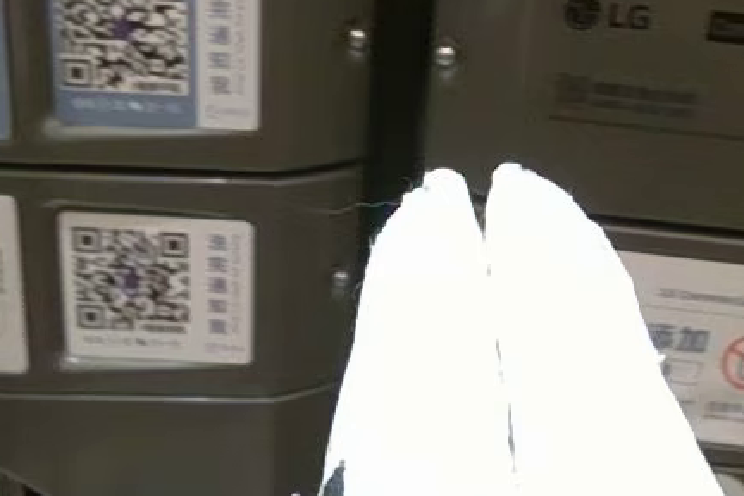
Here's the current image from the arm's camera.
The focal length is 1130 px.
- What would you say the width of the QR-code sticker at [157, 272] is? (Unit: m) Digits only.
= 0.098
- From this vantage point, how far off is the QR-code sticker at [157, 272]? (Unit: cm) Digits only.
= 59.6
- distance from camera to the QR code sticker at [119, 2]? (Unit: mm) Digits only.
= 534
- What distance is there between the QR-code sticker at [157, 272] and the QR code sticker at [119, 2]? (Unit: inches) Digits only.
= 5.6
